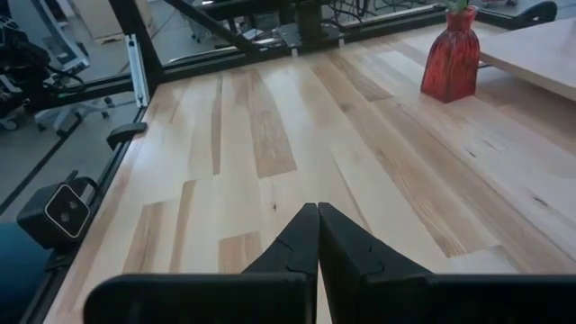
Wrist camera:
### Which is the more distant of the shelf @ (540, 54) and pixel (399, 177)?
the shelf @ (540, 54)

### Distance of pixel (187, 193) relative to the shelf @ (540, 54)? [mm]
465 mm

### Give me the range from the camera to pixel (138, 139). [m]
0.449 m

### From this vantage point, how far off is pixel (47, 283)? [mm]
257 mm

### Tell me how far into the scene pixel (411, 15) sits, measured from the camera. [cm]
69.0 cm

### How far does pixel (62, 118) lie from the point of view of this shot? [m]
2.622 m

